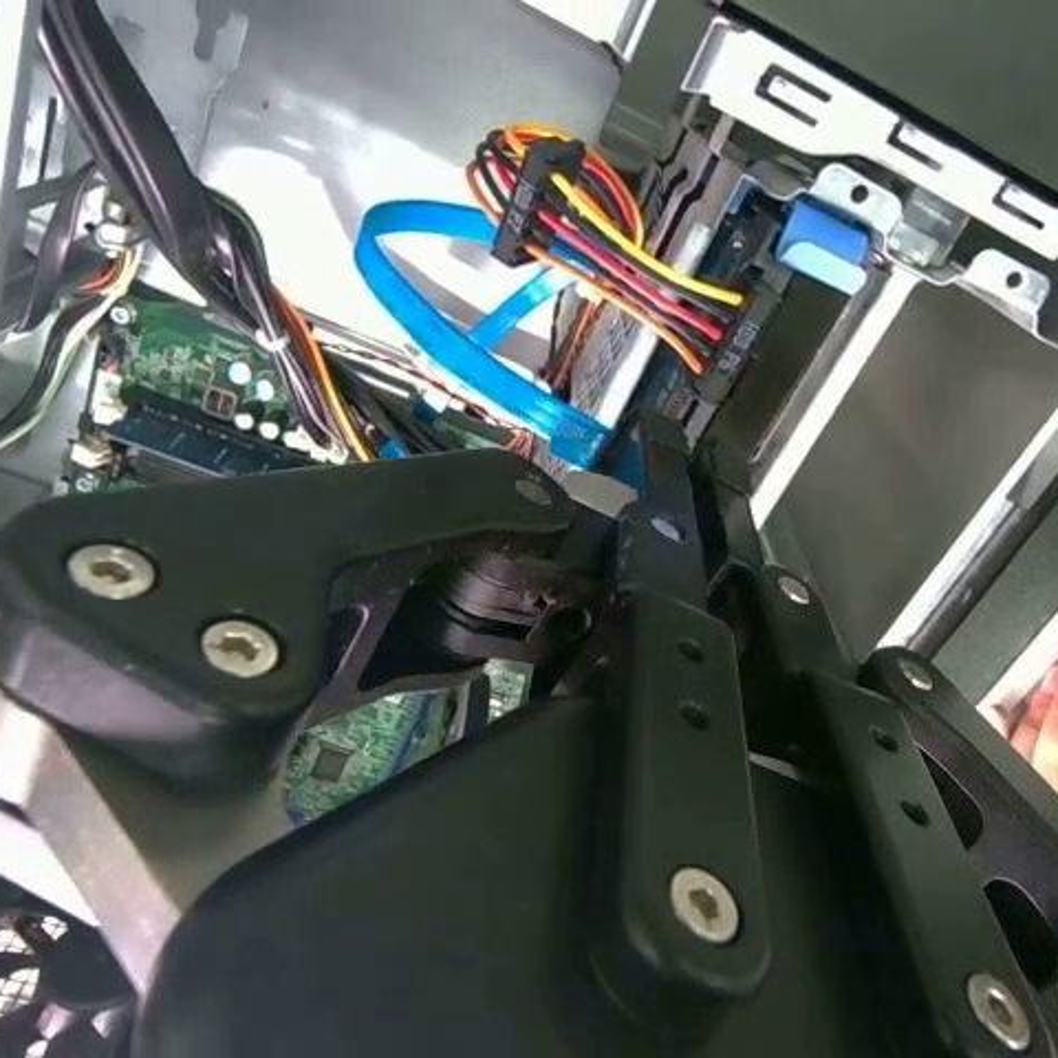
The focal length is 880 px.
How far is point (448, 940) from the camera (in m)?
0.059
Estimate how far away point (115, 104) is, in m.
0.171
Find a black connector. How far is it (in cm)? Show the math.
Position in the image: (549, 159)
Opposite edges: (515, 265), (560, 143)
Apparent size = sqrt((560 - 515)^2 + (265 - 143)^2) = 130 px
Real size: about 2.4 cm
Depth = focal length * real size / apparent size = 880 * 2.4 / 130 = 16.2 cm
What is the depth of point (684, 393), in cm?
18.2
